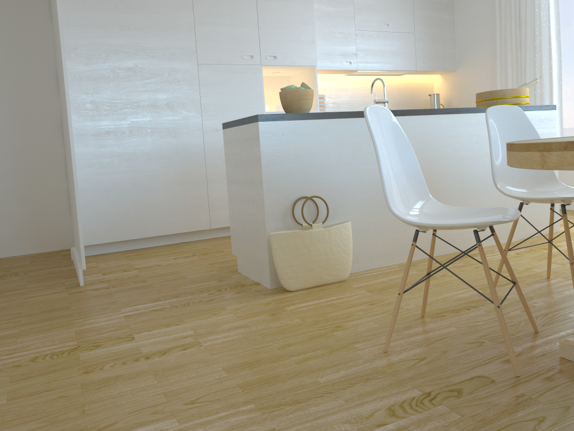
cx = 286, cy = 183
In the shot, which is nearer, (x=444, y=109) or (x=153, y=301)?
(x=153, y=301)

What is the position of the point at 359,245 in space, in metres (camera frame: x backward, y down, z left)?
(-2.96, 0.37, -0.43)

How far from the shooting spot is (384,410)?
140 centimetres

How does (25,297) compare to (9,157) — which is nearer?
(25,297)

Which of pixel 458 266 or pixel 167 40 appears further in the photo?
pixel 167 40

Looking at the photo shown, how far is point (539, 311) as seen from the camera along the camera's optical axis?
2090mm

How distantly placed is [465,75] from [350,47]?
4.98 ft

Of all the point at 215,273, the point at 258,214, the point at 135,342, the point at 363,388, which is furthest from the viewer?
the point at 215,273

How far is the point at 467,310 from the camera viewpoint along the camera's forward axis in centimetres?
217

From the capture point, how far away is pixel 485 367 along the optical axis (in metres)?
1.62

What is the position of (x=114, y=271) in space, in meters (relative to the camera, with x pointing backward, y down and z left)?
(-3.42, 0.60, 1.19)

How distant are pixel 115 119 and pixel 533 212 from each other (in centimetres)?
331

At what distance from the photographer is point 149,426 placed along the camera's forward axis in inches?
55.1

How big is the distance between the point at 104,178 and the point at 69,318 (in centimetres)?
178

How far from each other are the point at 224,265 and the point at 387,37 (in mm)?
3341

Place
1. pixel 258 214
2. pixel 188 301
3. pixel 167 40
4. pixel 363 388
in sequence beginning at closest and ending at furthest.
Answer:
pixel 363 388 < pixel 188 301 < pixel 258 214 < pixel 167 40

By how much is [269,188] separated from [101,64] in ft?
7.03

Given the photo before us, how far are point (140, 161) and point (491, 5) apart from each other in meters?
4.02

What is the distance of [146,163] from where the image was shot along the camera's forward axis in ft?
13.6

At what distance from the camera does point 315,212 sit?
2.82m

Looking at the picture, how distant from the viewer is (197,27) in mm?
4309

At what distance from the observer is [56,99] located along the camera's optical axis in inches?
173

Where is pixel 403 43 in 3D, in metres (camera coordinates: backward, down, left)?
(-5.53, -1.57, -1.30)
